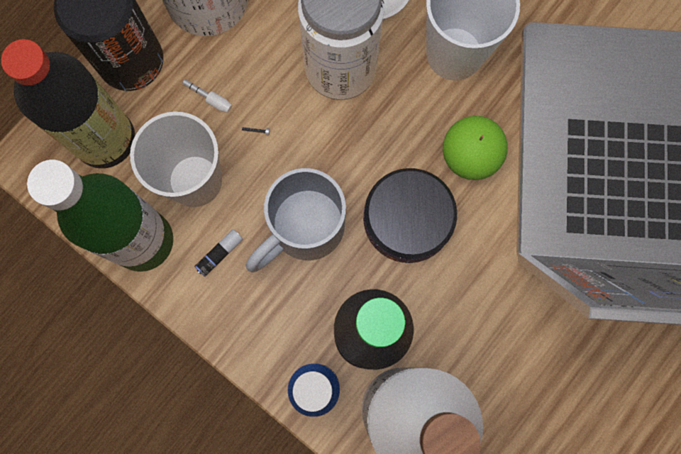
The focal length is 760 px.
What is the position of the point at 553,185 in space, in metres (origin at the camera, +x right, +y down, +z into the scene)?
(0.201, -0.039, 0.715)

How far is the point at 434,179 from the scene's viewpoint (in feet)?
2.270

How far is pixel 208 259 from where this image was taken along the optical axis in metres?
0.699

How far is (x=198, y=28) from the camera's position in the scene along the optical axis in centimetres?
73.2

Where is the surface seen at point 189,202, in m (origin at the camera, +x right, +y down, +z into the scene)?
(-0.136, -0.022, 0.680)

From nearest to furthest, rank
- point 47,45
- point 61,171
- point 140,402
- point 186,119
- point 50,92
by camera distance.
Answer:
point 61,171 → point 50,92 → point 186,119 → point 140,402 → point 47,45

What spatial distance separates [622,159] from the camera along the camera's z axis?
72.0cm

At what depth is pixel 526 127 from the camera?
0.725 metres

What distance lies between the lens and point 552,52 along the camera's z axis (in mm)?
739

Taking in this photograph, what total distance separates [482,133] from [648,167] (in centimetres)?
17.0

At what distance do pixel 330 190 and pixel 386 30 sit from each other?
18.7cm

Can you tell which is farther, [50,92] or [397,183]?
[397,183]

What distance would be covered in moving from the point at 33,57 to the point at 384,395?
34.5 cm

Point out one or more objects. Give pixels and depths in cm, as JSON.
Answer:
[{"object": "can", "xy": [409, 215], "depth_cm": 68.6}, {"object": "plug", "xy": [210, 97], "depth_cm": 72.9}]

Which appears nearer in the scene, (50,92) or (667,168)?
(50,92)

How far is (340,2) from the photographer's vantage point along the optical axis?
1.967ft

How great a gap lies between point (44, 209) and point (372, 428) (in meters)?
0.404

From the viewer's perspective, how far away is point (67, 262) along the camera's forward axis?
4.694 feet
